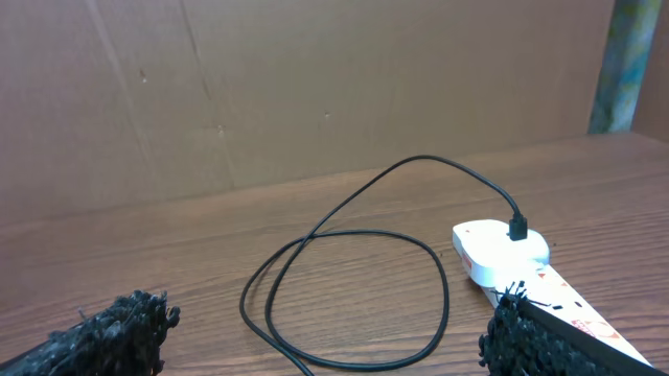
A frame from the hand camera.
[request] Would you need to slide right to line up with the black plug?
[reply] Yes.
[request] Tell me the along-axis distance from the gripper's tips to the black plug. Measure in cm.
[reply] 19.1 centimetres.
